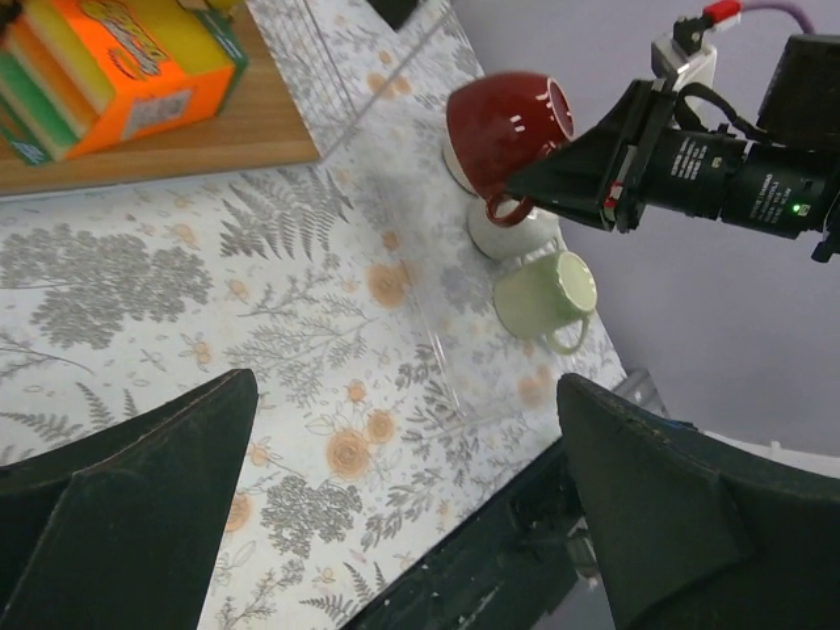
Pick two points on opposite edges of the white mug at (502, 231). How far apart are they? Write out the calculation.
Physical size ≈ 9.9 cm
Opposite edges: (467, 226), (550, 240)
Size in the image = √((550 - 467)² + (240 - 226)²) = 84 px
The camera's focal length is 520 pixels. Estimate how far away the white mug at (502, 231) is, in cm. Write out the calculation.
Distance from the camera = focal length · physical size / size in the image = 520 · 9.9 / 84 = 61.3 cm
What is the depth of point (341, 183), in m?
0.523
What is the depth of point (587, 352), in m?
0.711
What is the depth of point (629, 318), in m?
0.781
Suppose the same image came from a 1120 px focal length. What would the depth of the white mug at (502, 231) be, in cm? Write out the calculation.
Distance from the camera = focal length · physical size / size in the image = 1120 · 9.9 / 84 = 132.0 cm
